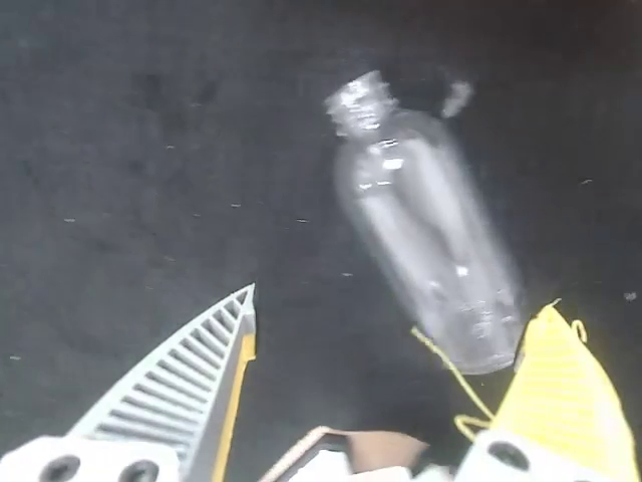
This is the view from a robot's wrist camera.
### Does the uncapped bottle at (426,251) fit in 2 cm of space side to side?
nope

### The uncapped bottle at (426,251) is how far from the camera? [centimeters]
18.7 cm

